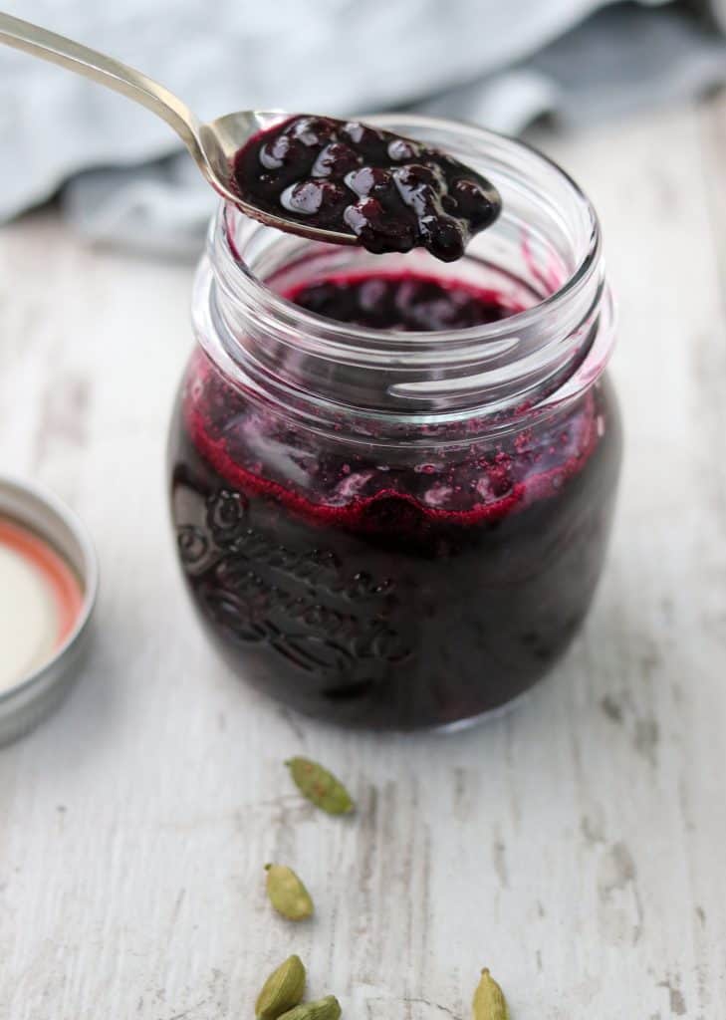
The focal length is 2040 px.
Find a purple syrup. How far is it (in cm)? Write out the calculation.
Position in the image: (390, 539)
Edge pixels: (173, 511), (599, 566)
Span in the image = √((599 − 173)² + (566 − 511)²) = 430 px
Actual span ≈ 7.9 cm
Distance from the camera = focal length × actual span / span in the image = 2040 × 7.9 / 430 = 37.5 cm
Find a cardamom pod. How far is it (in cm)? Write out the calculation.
Position in the image: (321, 787)
Edge pixels: (290, 760), (349, 811)
Span in the image = √((349 − 290)² + (811 − 760)²) = 78 px
Actual span ≈ 1.5 cm
Distance from the camera = focal length × actual span / span in the image = 2040 × 1.5 / 78 = 39.2 cm
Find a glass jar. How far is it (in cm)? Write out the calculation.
Position in the image: (398, 456)
Edge pixels: (328, 716), (490, 134)
Span in the image = √((490 − 328)² + (716 − 134)²) = 604 px
Actual span ≈ 11.0 cm
Distance from the camera = focal length × actual span / span in the image = 2040 × 11.0 / 604 = 37.2 cm
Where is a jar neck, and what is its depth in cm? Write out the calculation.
Position in the image: (420, 364)
Edge pixels: (203, 342), (604, 281)
Span in the image = √((604 − 203)² + (342 − 281)²) = 406 px
Actual span ≈ 7.3 cm
Distance from the camera = focal length × actual span / span in the image = 2040 × 7.3 / 406 = 36.7 cm
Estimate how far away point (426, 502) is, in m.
0.361
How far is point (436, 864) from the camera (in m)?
0.391
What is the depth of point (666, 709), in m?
0.421
